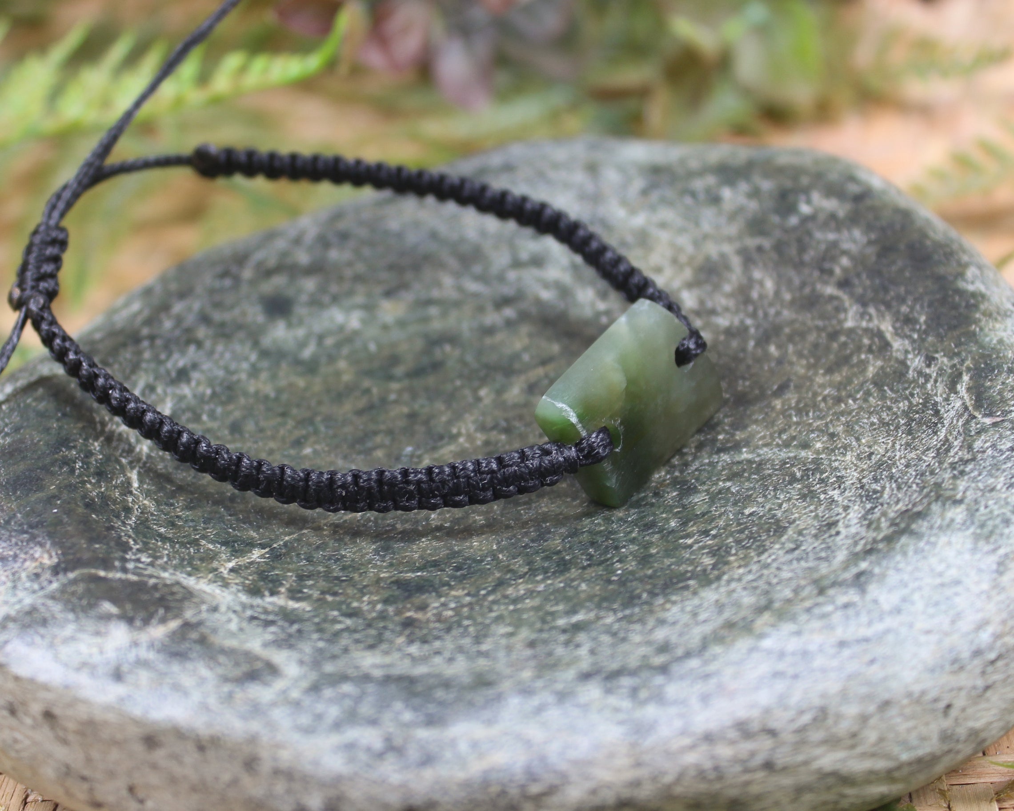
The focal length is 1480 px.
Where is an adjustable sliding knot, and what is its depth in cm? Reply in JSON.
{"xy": [40, 265], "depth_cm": 17.1}
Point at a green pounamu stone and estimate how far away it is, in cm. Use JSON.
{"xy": [631, 401], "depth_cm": 15.7}
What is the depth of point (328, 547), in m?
0.156
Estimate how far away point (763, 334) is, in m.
0.172
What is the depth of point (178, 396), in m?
0.173
